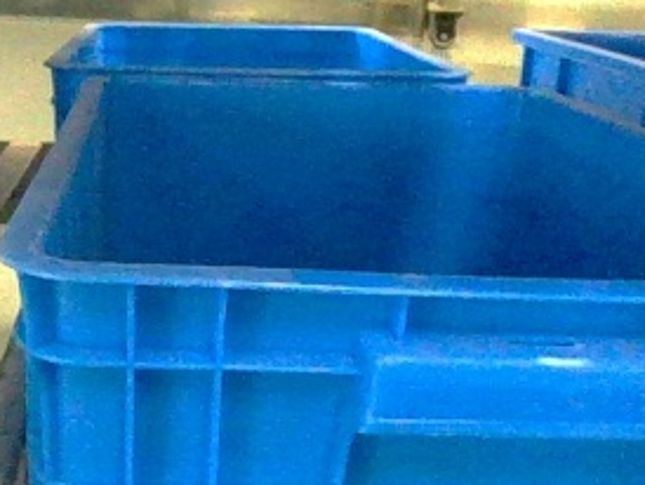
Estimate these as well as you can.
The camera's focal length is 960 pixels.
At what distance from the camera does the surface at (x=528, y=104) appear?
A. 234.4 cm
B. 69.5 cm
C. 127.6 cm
B.
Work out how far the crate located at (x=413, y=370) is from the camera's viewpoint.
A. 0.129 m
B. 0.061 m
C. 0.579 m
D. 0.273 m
D.
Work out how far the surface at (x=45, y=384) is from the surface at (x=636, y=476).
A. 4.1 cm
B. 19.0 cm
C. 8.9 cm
B.
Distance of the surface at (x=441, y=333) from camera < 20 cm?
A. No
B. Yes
A.
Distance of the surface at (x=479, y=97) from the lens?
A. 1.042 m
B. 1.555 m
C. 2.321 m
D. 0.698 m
D.
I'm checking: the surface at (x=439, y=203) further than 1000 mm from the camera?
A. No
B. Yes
A.
